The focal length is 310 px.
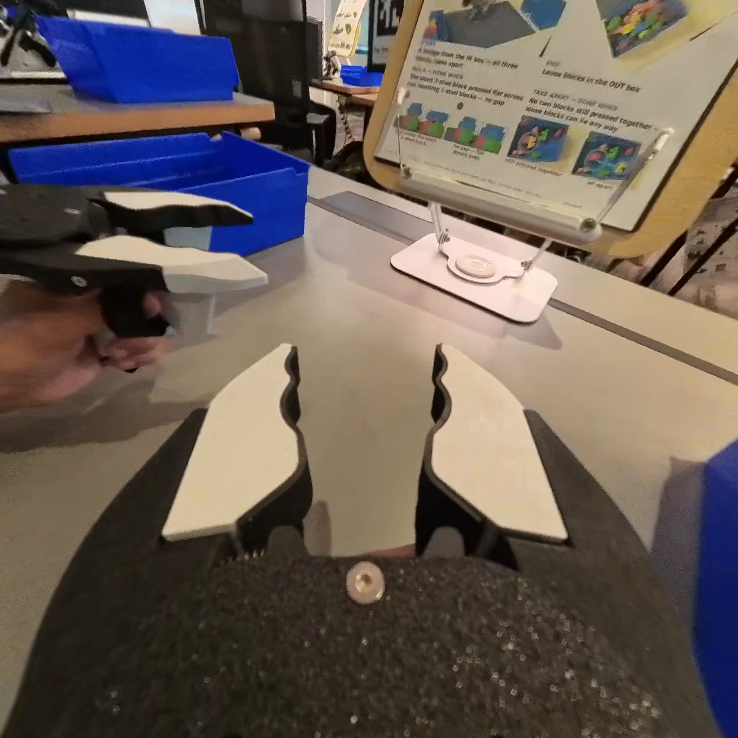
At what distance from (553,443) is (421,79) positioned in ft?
1.382

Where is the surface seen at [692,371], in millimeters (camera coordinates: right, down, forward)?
(380, 2, 364)

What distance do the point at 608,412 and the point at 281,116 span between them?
6.290 ft

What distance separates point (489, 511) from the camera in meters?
0.064

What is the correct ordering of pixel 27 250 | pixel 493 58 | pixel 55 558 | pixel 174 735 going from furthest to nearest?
pixel 493 58 → pixel 55 558 → pixel 27 250 → pixel 174 735

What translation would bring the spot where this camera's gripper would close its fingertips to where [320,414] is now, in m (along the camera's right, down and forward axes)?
(-0.042, 0.050, 0.131)

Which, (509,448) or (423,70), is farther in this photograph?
(423,70)

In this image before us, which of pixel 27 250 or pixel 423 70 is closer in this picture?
pixel 27 250

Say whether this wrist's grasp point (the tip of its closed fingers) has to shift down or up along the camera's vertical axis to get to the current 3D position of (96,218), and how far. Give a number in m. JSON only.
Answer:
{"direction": "up", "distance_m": 0.083}

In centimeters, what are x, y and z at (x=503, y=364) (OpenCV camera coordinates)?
(14.9, -0.5, 34.3)

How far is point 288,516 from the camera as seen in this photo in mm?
71

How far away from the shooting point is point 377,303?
1.309 ft

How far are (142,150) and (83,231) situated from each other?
1.316ft

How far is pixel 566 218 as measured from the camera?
0.954ft

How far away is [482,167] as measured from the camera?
32.8 centimetres

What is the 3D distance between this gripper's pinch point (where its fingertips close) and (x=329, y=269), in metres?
0.335

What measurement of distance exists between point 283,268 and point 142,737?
450 millimetres

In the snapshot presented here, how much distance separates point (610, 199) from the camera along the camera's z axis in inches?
11.47

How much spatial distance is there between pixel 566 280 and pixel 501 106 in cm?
28.3

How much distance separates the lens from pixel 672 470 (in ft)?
0.878

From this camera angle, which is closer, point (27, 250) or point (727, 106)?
point (27, 250)

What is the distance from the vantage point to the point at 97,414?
0.829 feet

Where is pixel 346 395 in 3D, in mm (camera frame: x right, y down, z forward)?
(-21, 25, 292)

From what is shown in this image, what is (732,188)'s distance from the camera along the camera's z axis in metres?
1.666

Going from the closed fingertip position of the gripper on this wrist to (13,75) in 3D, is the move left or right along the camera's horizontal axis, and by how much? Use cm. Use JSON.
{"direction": "left", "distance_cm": 72.7}

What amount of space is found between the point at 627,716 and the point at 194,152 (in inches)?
26.66

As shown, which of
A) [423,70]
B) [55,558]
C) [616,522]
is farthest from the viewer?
[423,70]
